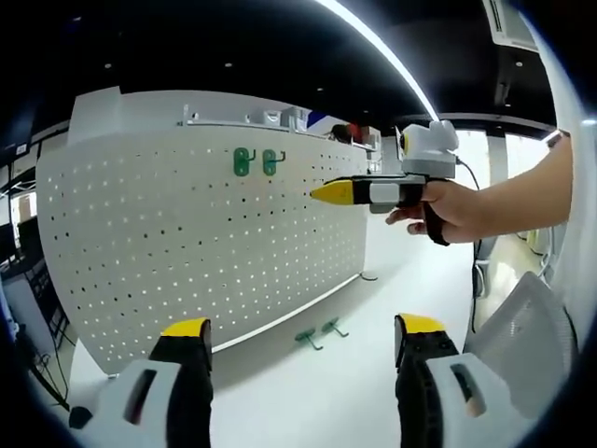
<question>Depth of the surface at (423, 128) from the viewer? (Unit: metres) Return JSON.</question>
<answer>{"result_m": 0.178}</answer>
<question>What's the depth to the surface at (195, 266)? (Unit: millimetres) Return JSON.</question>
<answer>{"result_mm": 256}</answer>
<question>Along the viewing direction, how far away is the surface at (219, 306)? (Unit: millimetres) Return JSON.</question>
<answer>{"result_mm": 289}</answer>
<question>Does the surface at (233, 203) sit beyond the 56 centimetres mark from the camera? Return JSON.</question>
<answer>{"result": false}</answer>
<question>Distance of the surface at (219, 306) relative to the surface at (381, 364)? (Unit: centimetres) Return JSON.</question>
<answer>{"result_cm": 28.6}</answer>
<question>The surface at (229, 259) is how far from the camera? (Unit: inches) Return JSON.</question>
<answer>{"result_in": 11.5}</answer>
